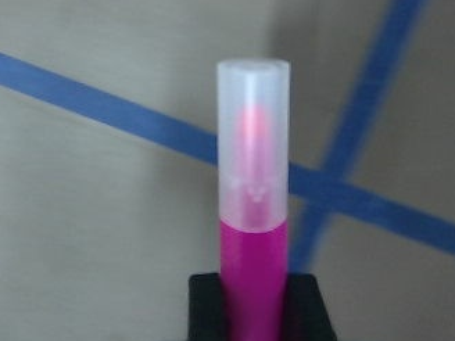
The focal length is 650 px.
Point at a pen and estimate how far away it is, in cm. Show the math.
Location: (251, 85)
Endpoints: (221, 237), (286, 237)
Span in pixels = 286 − 221 = 65 px
Real span ≈ 1.5 cm
Depth = focal length × real span / span in pixels = 650 × 1.5 / 65 = 15.0 cm
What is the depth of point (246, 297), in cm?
14.9
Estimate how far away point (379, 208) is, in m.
0.22
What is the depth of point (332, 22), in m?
0.20
